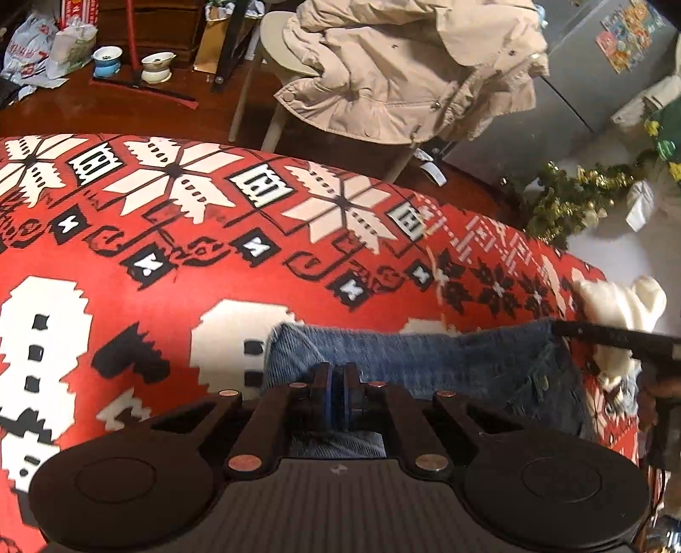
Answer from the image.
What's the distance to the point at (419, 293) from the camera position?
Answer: 228 mm from the camera.
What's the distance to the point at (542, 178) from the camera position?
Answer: 1095 mm from the camera.
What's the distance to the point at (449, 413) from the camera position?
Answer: 77 mm from the camera.
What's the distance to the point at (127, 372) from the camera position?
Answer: 126 mm from the camera.
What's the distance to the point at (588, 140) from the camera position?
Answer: 936 mm from the camera.
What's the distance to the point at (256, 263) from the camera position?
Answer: 179 mm from the camera.
